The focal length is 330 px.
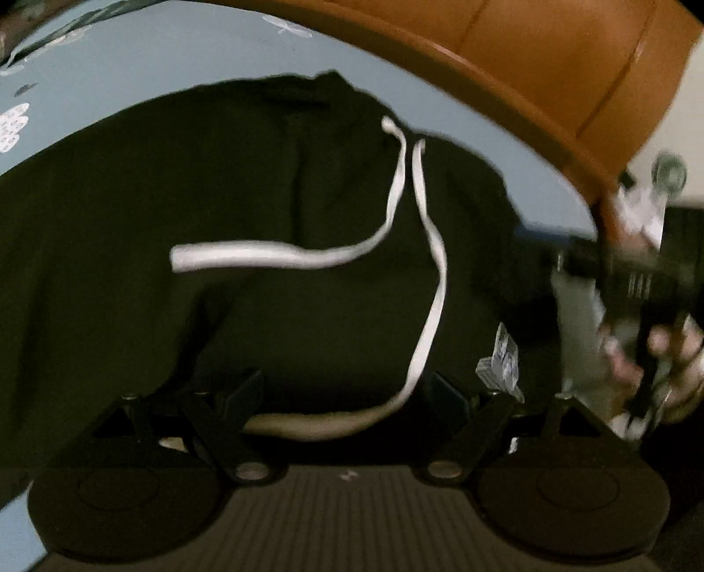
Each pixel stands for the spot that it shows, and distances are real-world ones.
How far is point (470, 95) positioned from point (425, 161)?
0.333m

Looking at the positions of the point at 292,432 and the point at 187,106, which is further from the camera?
the point at 187,106

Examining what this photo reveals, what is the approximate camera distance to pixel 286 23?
46.4cm

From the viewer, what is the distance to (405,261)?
23.4 centimetres

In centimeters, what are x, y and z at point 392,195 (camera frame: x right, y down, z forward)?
(3.6, -8.2, 25.5)

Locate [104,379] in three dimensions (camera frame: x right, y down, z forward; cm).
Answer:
(-12.6, 4.2, 13.0)

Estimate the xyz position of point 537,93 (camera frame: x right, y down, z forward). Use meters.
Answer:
(0.335, -0.359, 0.426)

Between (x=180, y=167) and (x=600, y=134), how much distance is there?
0.649m

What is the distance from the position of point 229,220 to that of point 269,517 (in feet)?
0.615

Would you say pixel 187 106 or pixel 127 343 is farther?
pixel 187 106

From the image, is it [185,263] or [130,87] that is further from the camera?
[130,87]

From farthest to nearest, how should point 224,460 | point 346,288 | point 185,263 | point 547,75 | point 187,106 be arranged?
point 547,75, point 187,106, point 346,288, point 185,263, point 224,460

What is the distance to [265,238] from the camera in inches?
7.84

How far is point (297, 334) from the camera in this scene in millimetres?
180

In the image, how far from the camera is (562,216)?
408 mm

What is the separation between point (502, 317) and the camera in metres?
0.250

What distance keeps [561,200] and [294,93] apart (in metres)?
0.434

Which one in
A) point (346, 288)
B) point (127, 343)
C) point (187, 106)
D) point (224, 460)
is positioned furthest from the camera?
point (187, 106)

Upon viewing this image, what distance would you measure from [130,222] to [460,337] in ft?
0.794

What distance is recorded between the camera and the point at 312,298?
191mm

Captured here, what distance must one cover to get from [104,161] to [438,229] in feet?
0.919

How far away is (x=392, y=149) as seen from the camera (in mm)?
277

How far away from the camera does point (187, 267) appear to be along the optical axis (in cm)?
17.3
